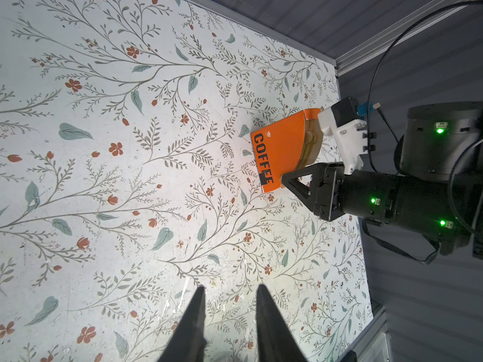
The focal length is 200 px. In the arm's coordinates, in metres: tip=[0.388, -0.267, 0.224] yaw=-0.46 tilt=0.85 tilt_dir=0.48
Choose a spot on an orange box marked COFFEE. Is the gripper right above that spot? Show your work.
Orange box marked COFFEE: pixel (281, 150)
Going straight down, the gripper lands at: (138, 250)
Gap right in the image ≈ 0.201 m
Gap up in the image ≈ 0.143 m
Image right, in the arm's axes = (cos(yaw), sin(yaw)) = (cos(-0.46), sin(-0.46)) = (0.896, -0.444)
Image up, in the arm's axes = (-sin(yaw), cos(yaw)) = (0.444, 0.896)
Move = gap right × image right + gap up × image up = 0.201 × (0.896, -0.444) + 0.143 × (0.444, 0.896) = (0.244, 0.039) m
Target = tip + move = (0.388, -0.267) + (0.244, 0.039) = (0.632, -0.228) m
Length of the move = √(0.244² + 0.039²) = 0.247 m
Lined up (within 0.02 m)? 0.247 ≥ 0.02, so no
